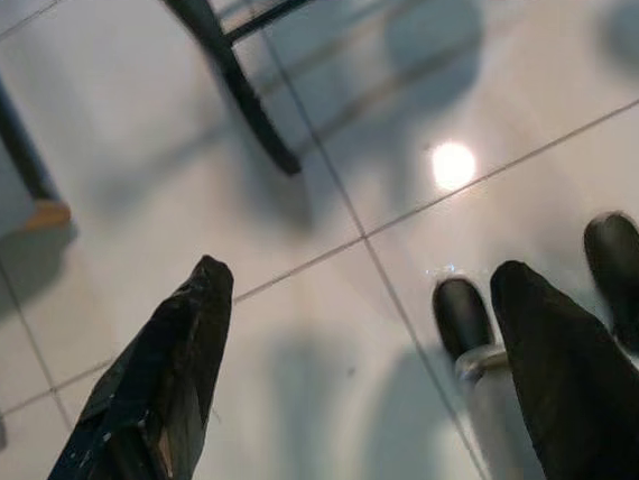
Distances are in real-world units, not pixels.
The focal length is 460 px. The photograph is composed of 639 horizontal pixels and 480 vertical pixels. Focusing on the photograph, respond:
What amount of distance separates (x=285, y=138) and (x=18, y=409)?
2.207 ft

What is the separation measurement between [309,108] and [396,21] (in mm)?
164

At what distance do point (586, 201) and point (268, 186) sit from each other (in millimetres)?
419

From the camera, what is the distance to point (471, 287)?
0.607m

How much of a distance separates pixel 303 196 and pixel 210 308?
0.560 meters

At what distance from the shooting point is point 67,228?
76.3 centimetres

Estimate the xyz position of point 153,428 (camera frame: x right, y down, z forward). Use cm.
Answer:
(-2.3, 2.6, 6.3)

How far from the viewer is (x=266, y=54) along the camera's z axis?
0.640 m

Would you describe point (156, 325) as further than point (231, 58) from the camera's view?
No

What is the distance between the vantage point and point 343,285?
2.085 feet

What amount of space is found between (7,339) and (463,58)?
34.82 inches

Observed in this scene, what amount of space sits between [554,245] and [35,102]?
2.828ft

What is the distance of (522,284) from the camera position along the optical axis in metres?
0.097

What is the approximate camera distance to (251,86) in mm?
654

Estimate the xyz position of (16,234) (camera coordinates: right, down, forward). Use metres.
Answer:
(-0.543, -0.009, 0.798)

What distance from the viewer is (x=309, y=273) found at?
0.645 metres

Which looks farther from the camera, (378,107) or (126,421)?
(378,107)

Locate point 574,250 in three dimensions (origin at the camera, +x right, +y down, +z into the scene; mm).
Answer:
(323, 13, 578)

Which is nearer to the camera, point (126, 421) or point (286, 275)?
point (126, 421)

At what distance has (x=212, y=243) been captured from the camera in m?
0.678

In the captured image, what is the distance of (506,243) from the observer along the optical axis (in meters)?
0.592
